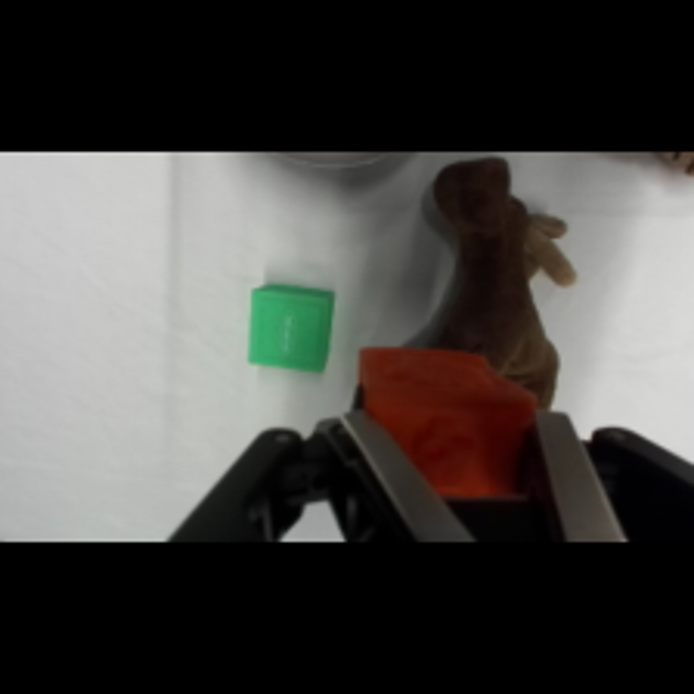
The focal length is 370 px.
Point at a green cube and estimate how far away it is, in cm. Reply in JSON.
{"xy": [292, 326], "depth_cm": 26.1}
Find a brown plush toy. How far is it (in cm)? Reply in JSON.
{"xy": [500, 264], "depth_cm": 24.9}
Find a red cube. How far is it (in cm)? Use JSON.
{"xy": [447, 419], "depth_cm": 11.2}
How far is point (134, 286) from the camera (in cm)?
30.9
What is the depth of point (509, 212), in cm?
24.0
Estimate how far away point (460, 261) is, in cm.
29.9
